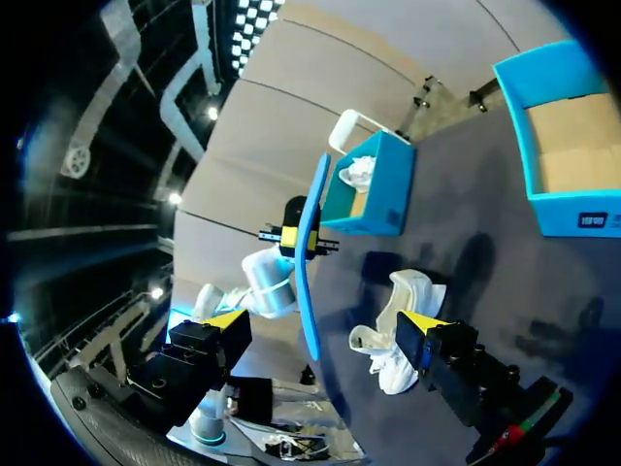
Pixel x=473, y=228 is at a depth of 35 cm.
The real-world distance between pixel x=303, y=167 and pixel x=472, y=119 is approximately 172 cm.
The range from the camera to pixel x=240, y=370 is 198 cm.
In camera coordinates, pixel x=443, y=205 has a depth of 44 cm.
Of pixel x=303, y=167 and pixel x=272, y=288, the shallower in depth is pixel x=272, y=288.
